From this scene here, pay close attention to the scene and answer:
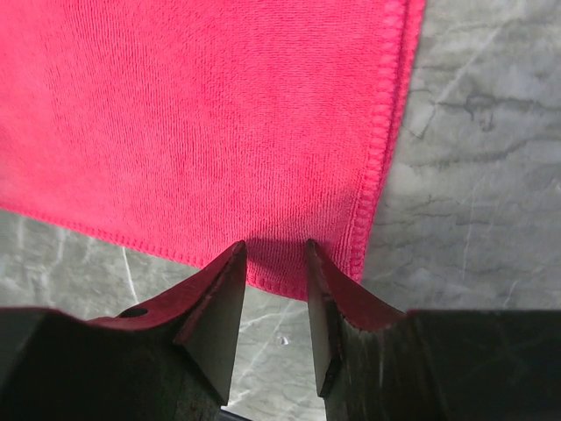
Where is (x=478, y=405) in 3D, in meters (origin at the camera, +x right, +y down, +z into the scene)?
(0.016, 0.017, 0.029)

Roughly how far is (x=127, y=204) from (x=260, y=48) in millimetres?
98

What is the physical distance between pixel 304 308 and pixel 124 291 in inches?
4.26

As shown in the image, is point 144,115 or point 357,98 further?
point 144,115

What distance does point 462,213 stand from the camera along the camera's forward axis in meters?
0.13

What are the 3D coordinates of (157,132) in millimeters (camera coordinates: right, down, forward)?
(-56, -32, 147)

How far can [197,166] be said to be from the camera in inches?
5.80

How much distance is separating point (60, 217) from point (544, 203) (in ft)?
0.73

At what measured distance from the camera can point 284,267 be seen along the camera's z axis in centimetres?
15.4

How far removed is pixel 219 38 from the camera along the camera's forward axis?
0.407ft

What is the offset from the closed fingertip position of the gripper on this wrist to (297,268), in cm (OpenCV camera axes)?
(1.0, 0.8, 0.3)

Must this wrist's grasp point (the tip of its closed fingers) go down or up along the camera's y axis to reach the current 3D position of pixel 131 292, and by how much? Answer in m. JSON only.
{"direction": "down", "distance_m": 0.030}

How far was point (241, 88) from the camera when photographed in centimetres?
12.9

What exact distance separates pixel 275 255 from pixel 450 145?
82 mm

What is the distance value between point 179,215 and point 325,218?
69 millimetres

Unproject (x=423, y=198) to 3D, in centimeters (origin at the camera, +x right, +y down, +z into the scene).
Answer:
(5.2, -0.4, 13.0)

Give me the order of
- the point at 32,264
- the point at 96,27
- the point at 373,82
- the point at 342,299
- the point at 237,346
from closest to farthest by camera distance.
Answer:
1. the point at 342,299
2. the point at 373,82
3. the point at 96,27
4. the point at 237,346
5. the point at 32,264

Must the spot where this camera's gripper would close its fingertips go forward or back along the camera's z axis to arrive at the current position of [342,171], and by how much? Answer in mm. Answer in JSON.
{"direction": "back", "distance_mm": 20}

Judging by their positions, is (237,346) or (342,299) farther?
(237,346)

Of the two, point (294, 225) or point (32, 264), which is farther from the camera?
point (32, 264)

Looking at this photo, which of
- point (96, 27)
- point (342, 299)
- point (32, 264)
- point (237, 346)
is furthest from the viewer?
point (32, 264)

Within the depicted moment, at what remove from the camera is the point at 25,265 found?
0.22 meters

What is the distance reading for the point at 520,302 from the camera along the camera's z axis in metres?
0.14

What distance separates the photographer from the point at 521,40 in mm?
103

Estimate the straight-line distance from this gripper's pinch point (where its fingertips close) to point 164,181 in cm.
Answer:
5.9

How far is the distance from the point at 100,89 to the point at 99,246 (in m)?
0.09

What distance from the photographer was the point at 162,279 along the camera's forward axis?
0.19 meters
